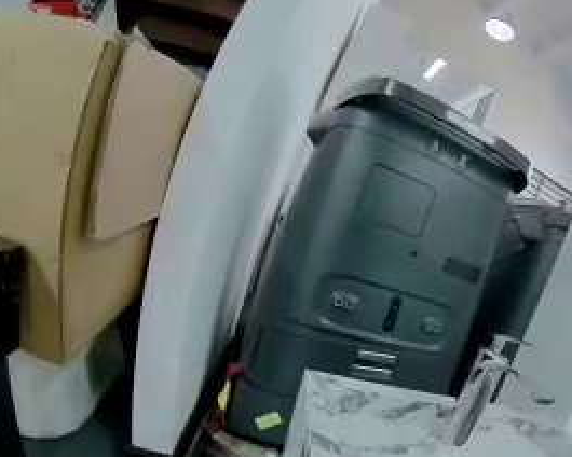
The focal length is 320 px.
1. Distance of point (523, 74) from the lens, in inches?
Roughly 164.4 in from the viewpoint.
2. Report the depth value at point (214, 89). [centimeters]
Looks like 63.7 cm.
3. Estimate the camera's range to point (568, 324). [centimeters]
49.6 cm or so.
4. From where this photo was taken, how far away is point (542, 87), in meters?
Looks like 4.103 m.
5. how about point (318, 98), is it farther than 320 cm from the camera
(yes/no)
no
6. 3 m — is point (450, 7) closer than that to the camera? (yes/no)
no
